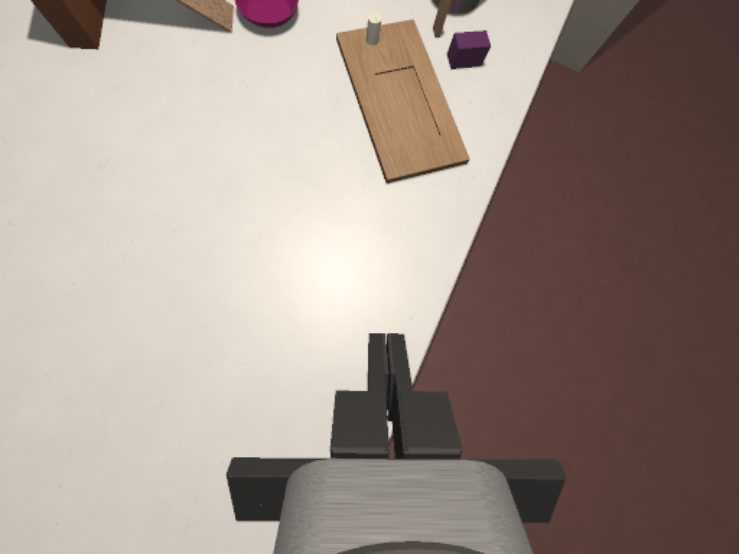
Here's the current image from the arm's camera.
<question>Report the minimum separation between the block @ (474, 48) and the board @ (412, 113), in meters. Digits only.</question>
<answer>0.028</answer>
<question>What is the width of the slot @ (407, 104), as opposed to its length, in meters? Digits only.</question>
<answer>0.055</answer>
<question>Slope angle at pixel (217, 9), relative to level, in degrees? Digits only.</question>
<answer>38</answer>
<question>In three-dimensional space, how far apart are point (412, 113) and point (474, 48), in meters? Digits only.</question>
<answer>0.114</answer>
